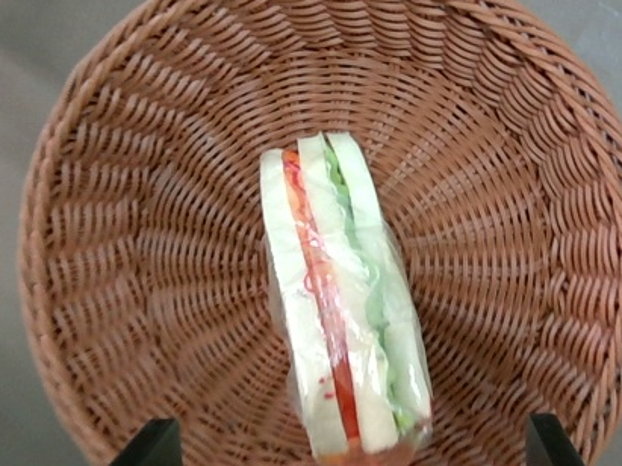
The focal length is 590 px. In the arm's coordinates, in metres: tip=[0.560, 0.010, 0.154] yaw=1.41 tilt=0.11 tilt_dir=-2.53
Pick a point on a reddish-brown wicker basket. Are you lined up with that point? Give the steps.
Reddish-brown wicker basket: pixel (541, 141)
Where the gripper would land: (368, 346)
Error right in the picture ≈ 0.075 m
Error up in the picture ≈ 0.073 m
Picture right, in the arm's axes = (cos(yaw), sin(yaw)) = (cos(1.41), sin(1.41)) = (0.160, 0.987)
Picture up, in the arm's axes = (-sin(yaw), cos(yaw)) = (-0.987, 0.160)
Move = error right · picture right + error up · picture up = 0.075 · (0.160, 0.987) + 0.073 · (-0.987, 0.160) = (-0.060, 0.086) m
New position = tip + move = (0.560, 0.010) + (-0.060, 0.086) = (0.500, 0.096) m
Length of the move = √((-0.060)² + 0.086²) = 0.105 m
Lined up (within 0.02 m)? 0.105 ≥ 0.02, so no
